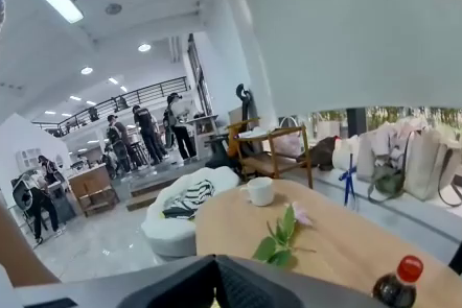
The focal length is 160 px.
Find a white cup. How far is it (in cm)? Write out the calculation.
Position in the image: (260, 192)
Edge pixels: (247, 194), (273, 189)
Apparent size = √((273 - 247)² + (194 - 189)²) = 26 px
Real size ≈ 10.0 cm
Distance from the camera = focal length × real size / apparent size = 160 × 10.0 / 26 = 61.5 cm
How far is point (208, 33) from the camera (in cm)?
219.9
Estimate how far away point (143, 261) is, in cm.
110.7
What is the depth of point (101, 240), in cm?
150.3
